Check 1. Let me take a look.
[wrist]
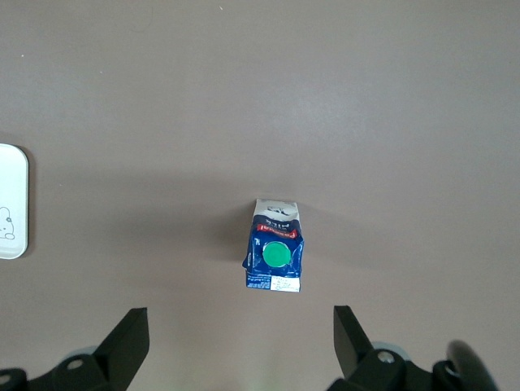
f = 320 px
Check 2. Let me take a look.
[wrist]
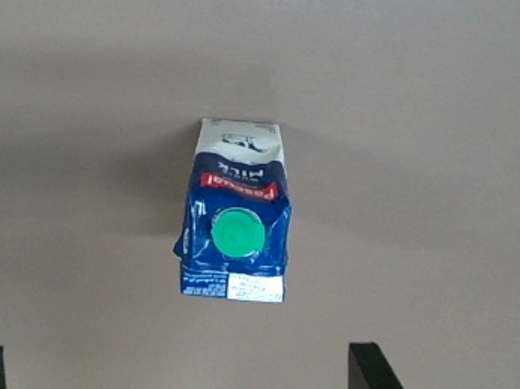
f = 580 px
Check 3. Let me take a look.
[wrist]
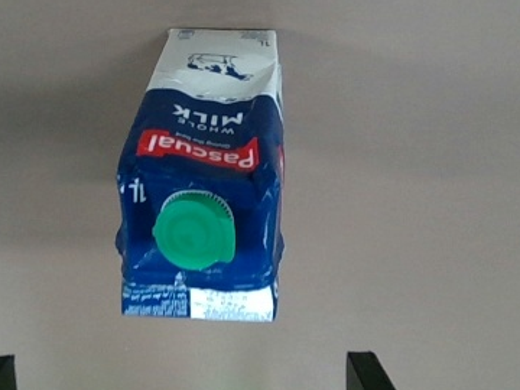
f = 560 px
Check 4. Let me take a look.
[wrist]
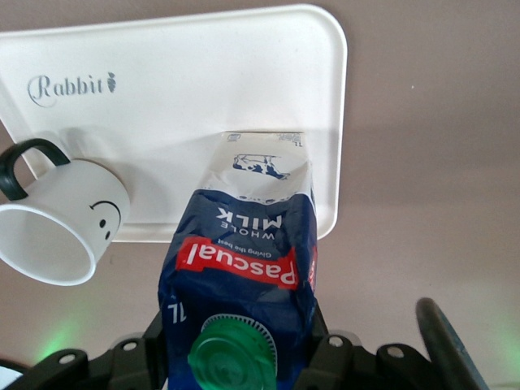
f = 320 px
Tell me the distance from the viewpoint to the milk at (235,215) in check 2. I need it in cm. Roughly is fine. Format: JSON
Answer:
{"result_cm": 38}
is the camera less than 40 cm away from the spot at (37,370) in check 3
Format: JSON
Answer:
{"result": false}
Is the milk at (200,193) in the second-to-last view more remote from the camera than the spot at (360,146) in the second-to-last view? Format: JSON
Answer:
{"result": false}
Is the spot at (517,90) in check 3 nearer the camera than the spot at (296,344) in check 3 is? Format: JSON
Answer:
{"result": true}
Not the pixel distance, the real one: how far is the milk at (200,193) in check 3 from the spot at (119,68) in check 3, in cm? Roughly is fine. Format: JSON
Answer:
{"result_cm": 21}
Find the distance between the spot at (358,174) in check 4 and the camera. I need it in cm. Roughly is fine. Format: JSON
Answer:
{"result_cm": 30}
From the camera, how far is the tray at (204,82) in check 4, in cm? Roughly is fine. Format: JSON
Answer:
{"result_cm": 26}
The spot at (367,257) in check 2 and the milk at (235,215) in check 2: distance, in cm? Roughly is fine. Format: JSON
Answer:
{"result_cm": 28}
